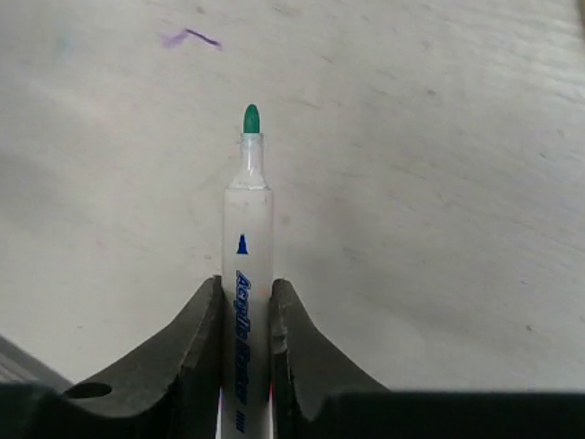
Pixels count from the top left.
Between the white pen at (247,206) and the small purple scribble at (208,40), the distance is 11 centimetres.
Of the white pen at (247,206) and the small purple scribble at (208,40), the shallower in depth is the white pen.
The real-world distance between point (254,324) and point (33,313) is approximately 21 centimetres.
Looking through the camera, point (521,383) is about 19 centimetres away.
